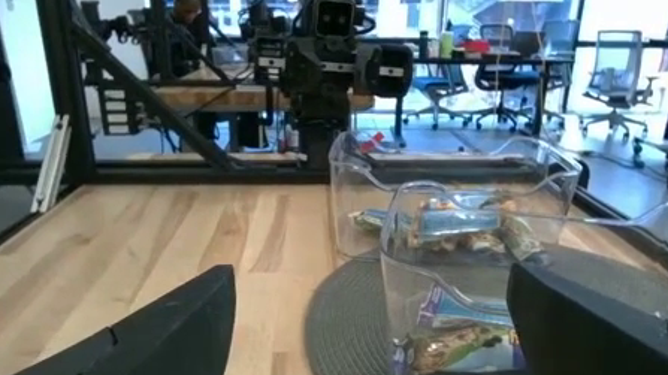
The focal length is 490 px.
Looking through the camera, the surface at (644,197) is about 328.7 centimetres away.
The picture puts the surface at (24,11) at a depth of 315.5 centimetres.
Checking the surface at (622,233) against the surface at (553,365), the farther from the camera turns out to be the surface at (622,233).
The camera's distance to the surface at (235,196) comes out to 70.4 centimetres.
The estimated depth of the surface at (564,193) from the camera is 69.5 centimetres.
